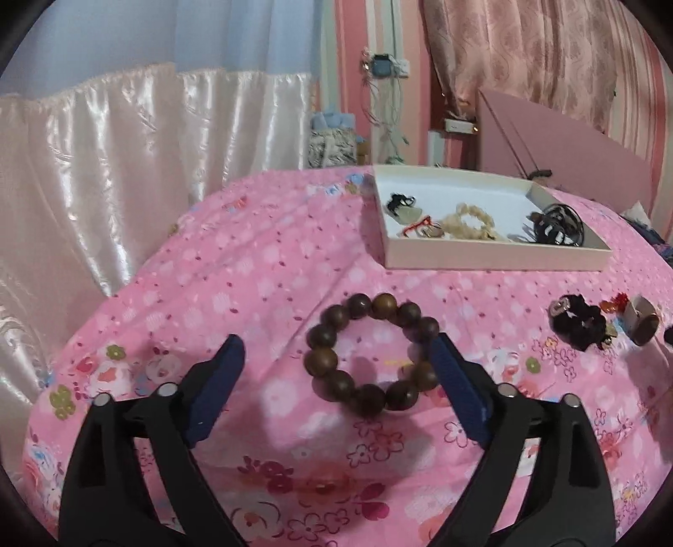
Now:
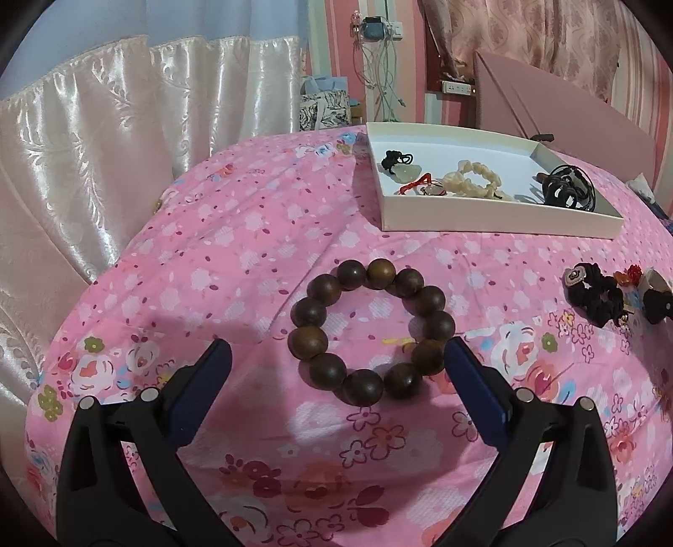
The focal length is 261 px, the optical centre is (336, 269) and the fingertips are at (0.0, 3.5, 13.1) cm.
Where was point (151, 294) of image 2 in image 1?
[174, 312]
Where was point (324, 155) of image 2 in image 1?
[333, 195]
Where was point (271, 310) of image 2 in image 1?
[287, 334]
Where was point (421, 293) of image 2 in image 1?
[419, 322]
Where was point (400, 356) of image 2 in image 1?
[400, 375]
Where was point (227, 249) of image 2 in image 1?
[247, 278]
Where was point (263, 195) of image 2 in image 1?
[278, 230]
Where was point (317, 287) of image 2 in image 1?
[330, 315]
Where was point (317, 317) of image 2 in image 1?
[330, 340]
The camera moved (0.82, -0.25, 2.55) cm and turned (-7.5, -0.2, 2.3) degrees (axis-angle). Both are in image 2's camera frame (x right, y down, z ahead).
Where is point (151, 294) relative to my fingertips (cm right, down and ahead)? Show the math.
Same point in image 1: (174, 312)
Lens distortion: too large to triangulate
Depth by eye ≈ 15.0 cm
Right of the camera ≈ -13.1 cm
Down from the camera ≈ 1.8 cm
From the fingertips = (right, down, depth) - fingertips = (-13.1, 1.8, 15.0) - (0.0, 3.5, 13.1) = (-13.1, -1.7, 1.9) cm
If I closed now, would that point be between the fingertips? no
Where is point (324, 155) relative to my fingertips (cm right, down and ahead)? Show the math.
Same point in image 1: (333, 195)
Lens distortion: small
Without the rotation = (333, 195) rotated by (7.5, 0.2, -2.3) degrees = (330, 157)
Disparity in x = 330 - 324 = 6 px, too small to triangulate
Depth by eye ≈ 31.3 cm
Right of the camera ≈ -1.5 cm
Down from the camera ≈ -14.6 cm
From the fingertips = (right, down, depth) - fingertips = (-1.5, -14.6, 31.3) - (0.0, 3.5, 13.1) = (-1.5, -18.1, 18.2) cm
If I closed now, would that point be between the fingertips? no
